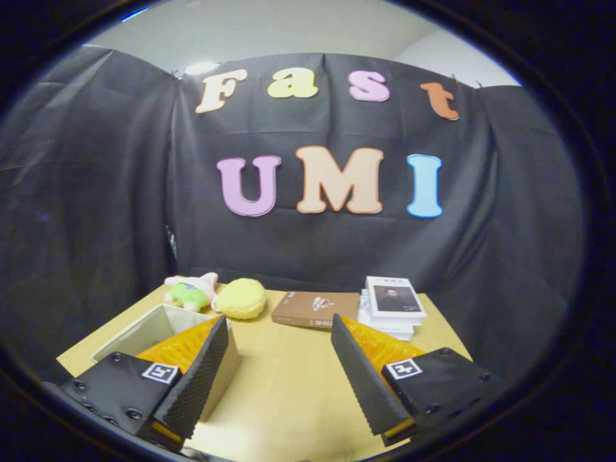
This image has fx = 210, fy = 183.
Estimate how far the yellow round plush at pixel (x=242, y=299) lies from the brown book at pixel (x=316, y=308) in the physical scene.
roughly 23.5 cm
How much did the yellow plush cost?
Can't tell from the photo
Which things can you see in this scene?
Table, gripper, plush toys, bin, books, letters, dark curtain
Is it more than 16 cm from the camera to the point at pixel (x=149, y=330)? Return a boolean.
true
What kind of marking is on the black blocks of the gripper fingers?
Each has a square black-and-white tag printed on it.
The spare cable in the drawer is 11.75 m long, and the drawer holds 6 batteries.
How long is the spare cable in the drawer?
The spare cable is 11.75 m long.
